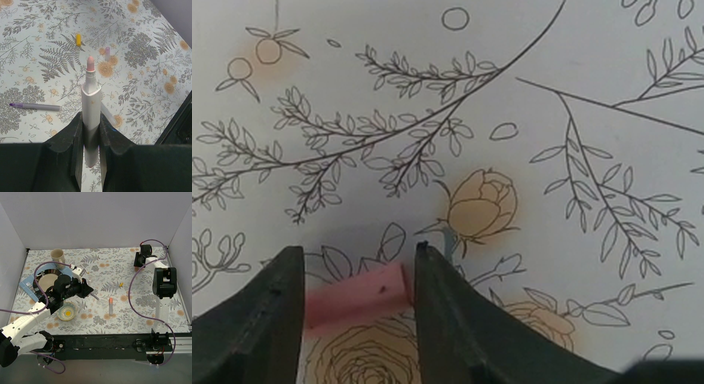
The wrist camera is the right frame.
- Let me know the depth of the surface at (429, 137). Use cm.
- Roughly 14.9 cm
- Please report the distance between the lens and the pink cap at pixel (359, 298). Use cm.
- Roughly 15.2 cm
- Estimate how far from the lens the surface at (283, 3) is. Use cm.
- Roughly 14.2 cm
- Please compute the straight-line distance between the pink cap at pixel (359, 298) and the surface at (689, 233). Use cm.
- Roughly 8.5 cm
- In this photo, does the surface at (323, 154) lie less than 9 cm from the point the shot was taken from? Reply YES or NO.
- NO
- For this image, determine the depth of the surface at (231, 49). Use cm.
- Roughly 14.3 cm
